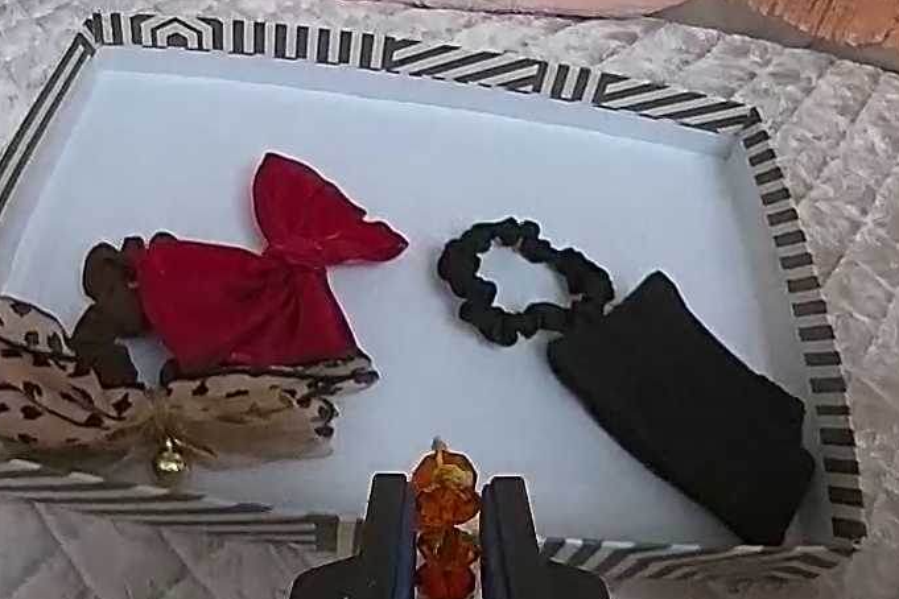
> Which would survive longer if the image were gradually cropped from the left: the red bow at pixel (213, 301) or the black scrunchie?
the black scrunchie
> If the wrist rolled 180 degrees so the camera is upside down, would the black pouch show up to the left or right of the red bow?
left
> Using top-left origin pixel coordinates, which of the black pouch or the black scrunchie has the minimum vertical coordinate?
the black scrunchie
> If the image were displayed upside down on a monitor, which of the black pouch or the black scrunchie would a viewer see further up the screen?
the black pouch
